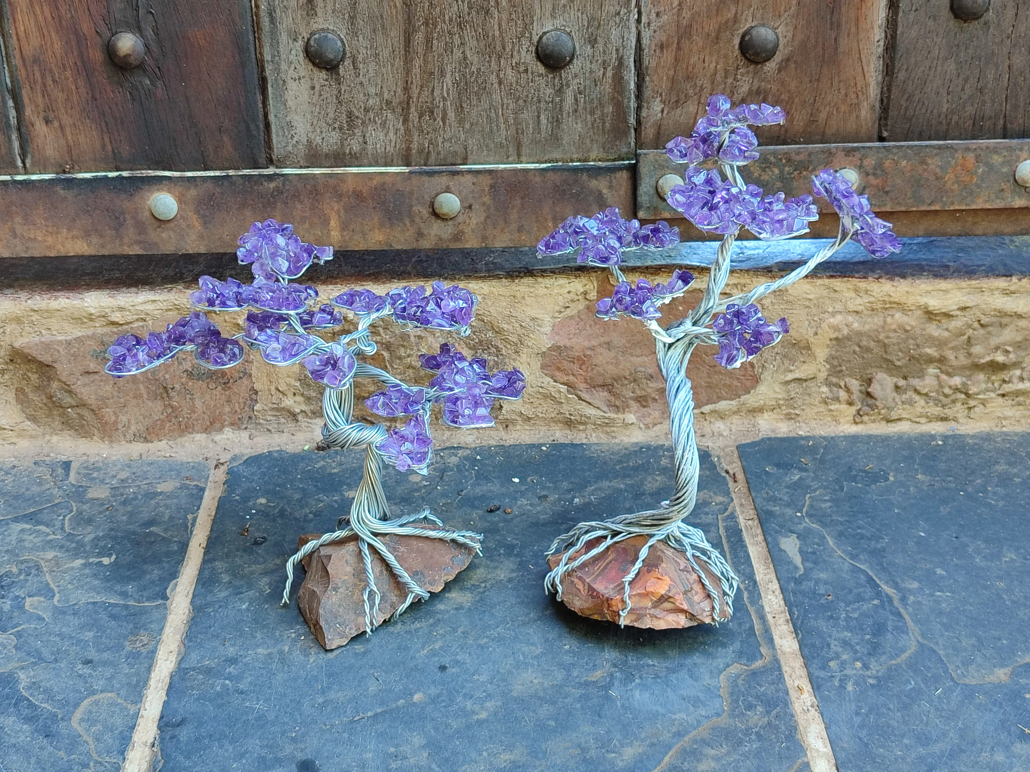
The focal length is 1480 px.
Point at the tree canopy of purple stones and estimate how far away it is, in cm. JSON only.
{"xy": [336, 358], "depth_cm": 66.7}
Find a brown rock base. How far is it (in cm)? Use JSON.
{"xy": [648, 590], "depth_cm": 69.3}
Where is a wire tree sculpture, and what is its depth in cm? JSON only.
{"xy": [707, 321], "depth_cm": 70.1}
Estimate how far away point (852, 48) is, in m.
0.812
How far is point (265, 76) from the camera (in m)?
0.813
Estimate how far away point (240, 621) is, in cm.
72.4
